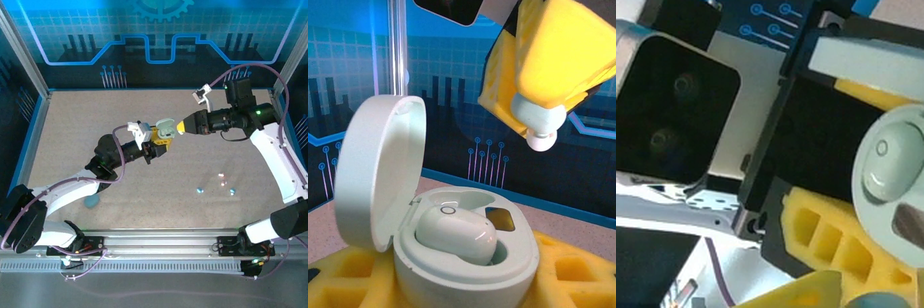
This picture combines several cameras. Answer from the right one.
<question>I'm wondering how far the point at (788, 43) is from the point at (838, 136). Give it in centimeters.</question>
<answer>From the point at (838, 136) to the point at (788, 43) it is 67.2 centimeters.</answer>
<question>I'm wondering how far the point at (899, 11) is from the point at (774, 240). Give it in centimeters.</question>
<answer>From the point at (774, 240) to the point at (899, 11) it is 57.8 centimeters.</answer>
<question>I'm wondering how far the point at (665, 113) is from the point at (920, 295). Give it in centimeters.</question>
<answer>From the point at (920, 295) to the point at (665, 113) it is 10.0 centimeters.</answer>
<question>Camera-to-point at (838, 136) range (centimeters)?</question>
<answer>The estimated depth of the point at (838, 136) from the camera is 17.8 centimeters.</answer>
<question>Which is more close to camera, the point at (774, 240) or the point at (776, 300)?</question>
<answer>Out of the point at (774, 240) and the point at (776, 300), closest to the camera is the point at (776, 300).</answer>
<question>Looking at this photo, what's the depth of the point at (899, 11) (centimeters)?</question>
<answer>Looking through the camera, the point at (899, 11) is about 68.1 centimeters away.</answer>
